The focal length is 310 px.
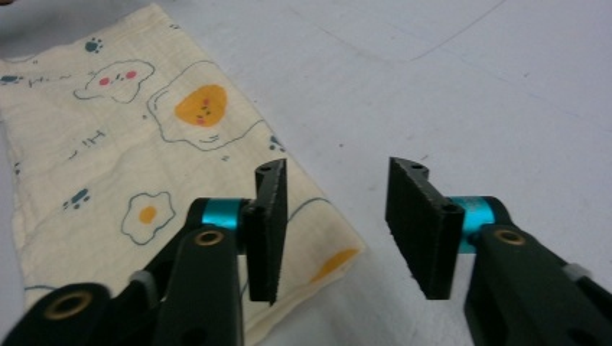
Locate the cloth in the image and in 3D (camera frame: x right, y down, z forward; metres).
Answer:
[130, 144], at (-0.112, -0.018, 0.199)

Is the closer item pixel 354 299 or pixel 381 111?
pixel 354 299

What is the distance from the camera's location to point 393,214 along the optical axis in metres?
0.102

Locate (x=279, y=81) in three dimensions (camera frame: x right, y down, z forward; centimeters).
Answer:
(-1.8, -6.2, 21.2)

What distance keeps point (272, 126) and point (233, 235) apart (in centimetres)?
12.9

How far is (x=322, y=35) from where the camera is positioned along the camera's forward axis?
0.235 meters

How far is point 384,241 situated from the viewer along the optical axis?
14.0 centimetres

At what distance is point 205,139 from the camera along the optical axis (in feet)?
0.616

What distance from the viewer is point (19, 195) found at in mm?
191

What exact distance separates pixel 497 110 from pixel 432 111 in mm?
34

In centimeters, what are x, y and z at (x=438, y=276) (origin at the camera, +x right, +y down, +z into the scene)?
(3.1, 2.5, 7.4)

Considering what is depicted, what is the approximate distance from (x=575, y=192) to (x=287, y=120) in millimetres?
147

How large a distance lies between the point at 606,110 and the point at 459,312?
136 millimetres

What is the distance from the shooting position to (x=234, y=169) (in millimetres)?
174

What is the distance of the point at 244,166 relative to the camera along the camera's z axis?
0.568 feet

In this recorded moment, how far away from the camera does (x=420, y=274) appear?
8.0cm

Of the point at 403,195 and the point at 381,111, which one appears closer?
the point at 403,195

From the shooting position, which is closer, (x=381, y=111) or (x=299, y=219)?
(x=299, y=219)
